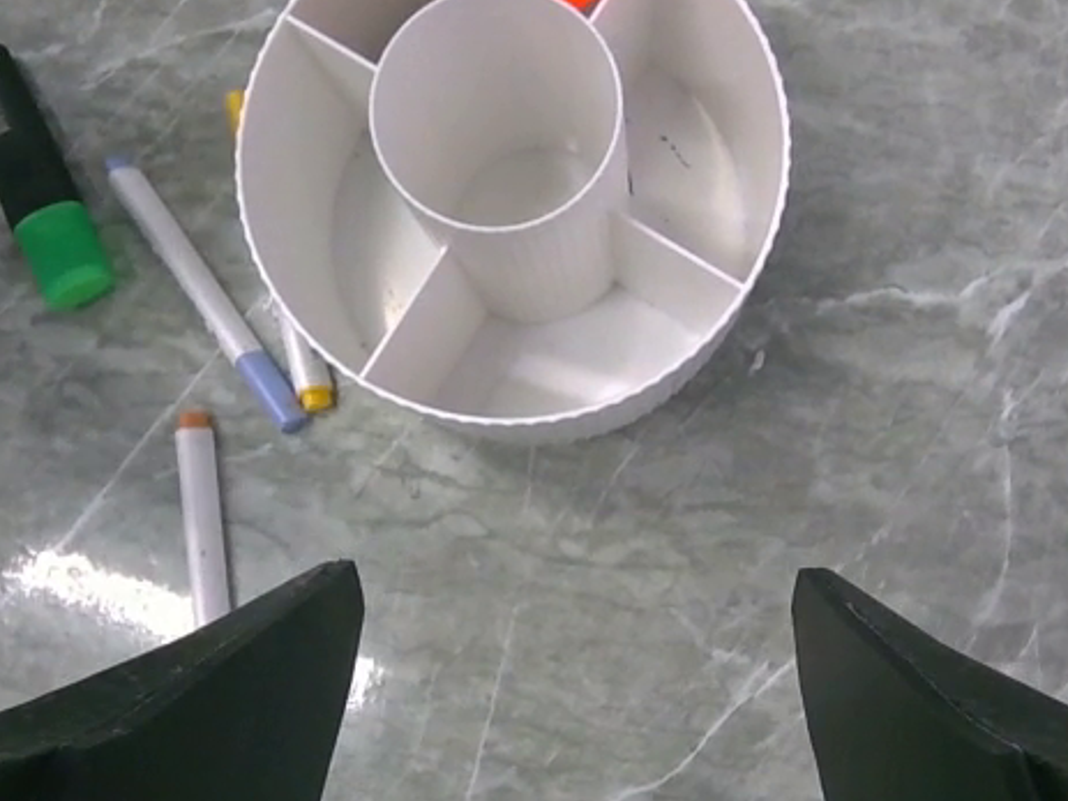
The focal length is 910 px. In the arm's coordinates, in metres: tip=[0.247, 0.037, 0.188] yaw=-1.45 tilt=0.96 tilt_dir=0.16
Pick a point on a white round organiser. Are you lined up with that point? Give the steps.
White round organiser: at (656, 287)
Where the gripper would land if lowered straight down: (619, 566)
Offset right in the image ~ 0.013 m
Offset up in the image ~ 0.085 m
Image right, in the arm's axes = (cos(yaw), sin(yaw)) = (cos(-1.45), sin(-1.45)) = (0.121, -0.993)
Image up, in the arm's axes = (-sin(yaw), cos(yaw)) = (0.993, 0.121)
Move = offset right * image right + offset up * image up = 0.013 * (0.121, -0.993) + 0.085 * (0.993, 0.121) = (0.086, -0.003) m
New position = tip + move = (0.247, 0.037) + (0.086, -0.003) = (0.333, 0.034) m
Distance to move = sqrt(0.086**2 + (-0.003)**2) = 0.086 m
Lined up (within 0.02 m)? 0.086 >= 0.02, so no
